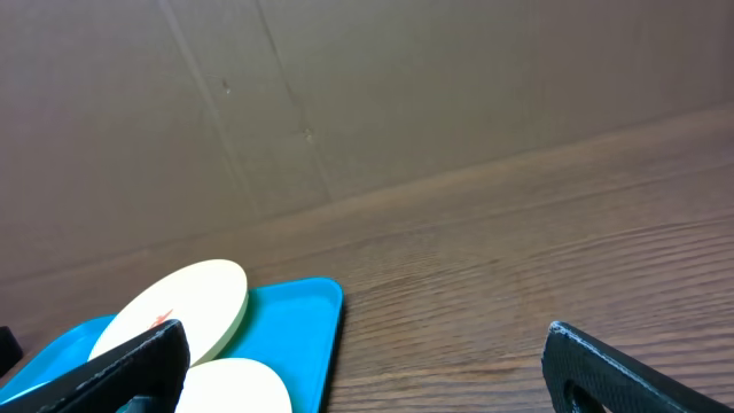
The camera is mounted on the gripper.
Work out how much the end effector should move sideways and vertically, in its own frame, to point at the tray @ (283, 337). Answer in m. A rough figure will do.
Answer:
0.08 m to the left / 0.21 m down.
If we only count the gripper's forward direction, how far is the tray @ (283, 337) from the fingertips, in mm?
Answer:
Approximately 216 mm.
